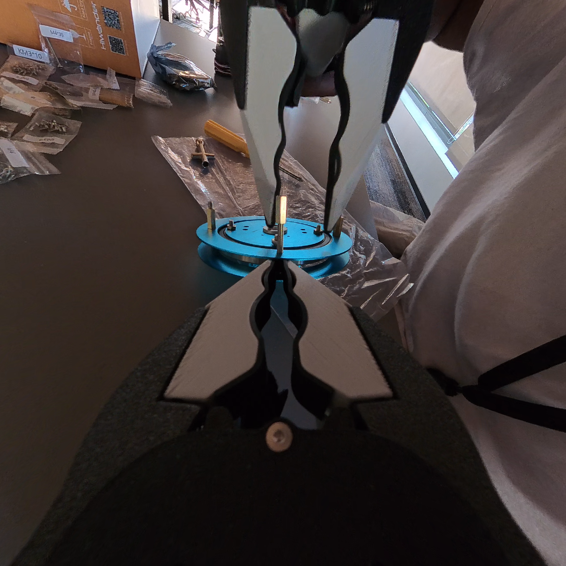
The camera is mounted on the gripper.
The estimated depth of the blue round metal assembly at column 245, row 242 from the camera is 6.2 inches.
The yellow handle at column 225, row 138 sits 12.0 inches from the camera.
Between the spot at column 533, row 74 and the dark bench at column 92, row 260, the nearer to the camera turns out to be the dark bench at column 92, row 260.
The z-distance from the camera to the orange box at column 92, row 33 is 11.5 inches.
